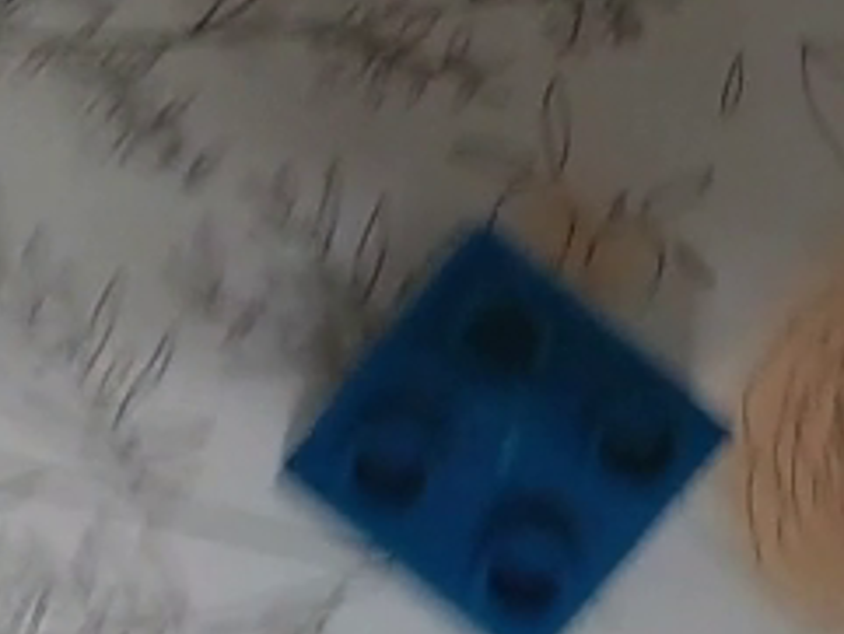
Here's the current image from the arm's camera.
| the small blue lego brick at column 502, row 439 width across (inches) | 1.2 |
